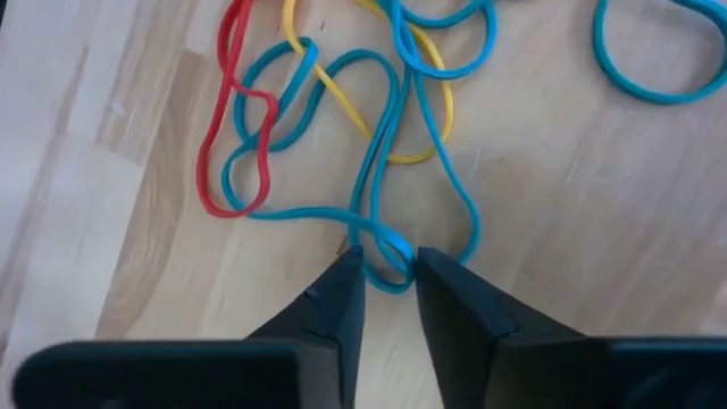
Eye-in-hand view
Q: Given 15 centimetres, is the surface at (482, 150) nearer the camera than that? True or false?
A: true
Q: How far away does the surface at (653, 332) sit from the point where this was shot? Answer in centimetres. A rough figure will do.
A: 10 centimetres
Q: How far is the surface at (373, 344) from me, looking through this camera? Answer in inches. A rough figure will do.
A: 5 inches
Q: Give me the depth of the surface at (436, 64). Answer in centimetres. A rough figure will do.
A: 11 centimetres
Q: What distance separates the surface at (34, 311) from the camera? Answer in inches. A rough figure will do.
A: 6 inches
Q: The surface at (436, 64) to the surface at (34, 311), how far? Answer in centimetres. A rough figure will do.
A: 19 centimetres
